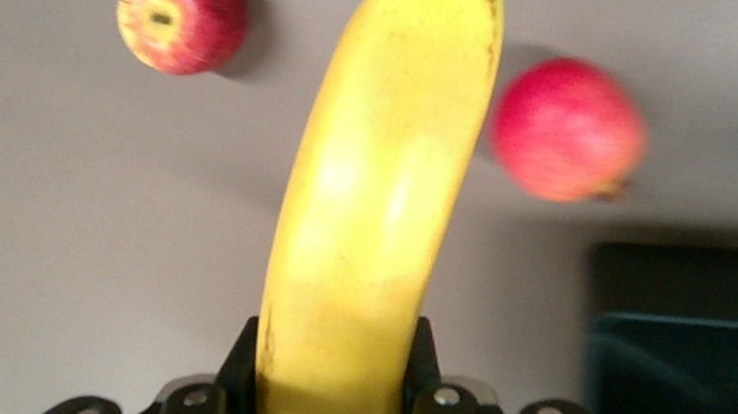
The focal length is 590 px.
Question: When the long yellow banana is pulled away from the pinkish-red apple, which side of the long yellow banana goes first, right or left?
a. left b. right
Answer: a.

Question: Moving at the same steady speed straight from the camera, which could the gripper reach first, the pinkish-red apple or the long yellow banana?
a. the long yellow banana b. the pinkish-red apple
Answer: a.

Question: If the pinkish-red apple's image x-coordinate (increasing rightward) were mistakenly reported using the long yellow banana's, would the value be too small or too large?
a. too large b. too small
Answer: b.

